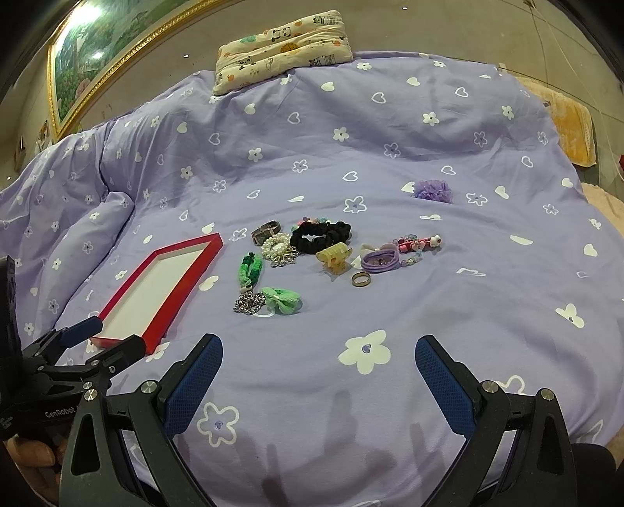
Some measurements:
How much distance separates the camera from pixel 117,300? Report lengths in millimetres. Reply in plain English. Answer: It's roughly 368 mm from the lens.
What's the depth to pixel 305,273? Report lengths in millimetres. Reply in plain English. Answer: About 323 mm from the camera.
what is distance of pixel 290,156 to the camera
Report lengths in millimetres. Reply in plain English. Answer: Pixel 290,156 sits about 609 mm away.
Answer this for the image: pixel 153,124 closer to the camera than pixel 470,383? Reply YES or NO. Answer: NO
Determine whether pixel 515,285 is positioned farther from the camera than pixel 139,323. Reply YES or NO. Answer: NO
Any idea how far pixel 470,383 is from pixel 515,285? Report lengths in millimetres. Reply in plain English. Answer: Estimated: 208 mm.
